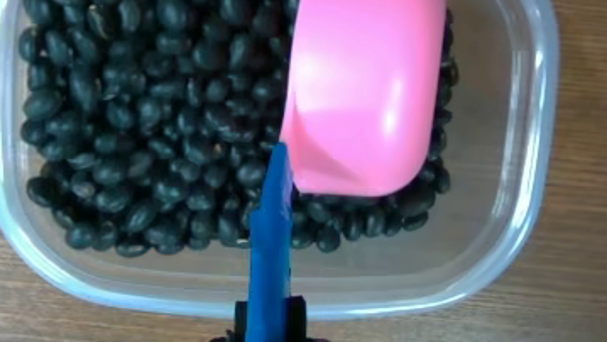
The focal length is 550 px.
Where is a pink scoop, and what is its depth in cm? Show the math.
Pixel: (371, 11)
Endpoints: (292, 59), (436, 78)
Span in the image = √((436 − 292)² + (78 − 59)²) = 145 px
Actual span ≈ 3.8 cm
Depth = focal length × actual span ÷ span in the image = 550 × 3.8 ÷ 145 = 14.4 cm
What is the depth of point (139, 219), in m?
0.162
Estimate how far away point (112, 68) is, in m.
0.150
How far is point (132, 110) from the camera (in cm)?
15.5
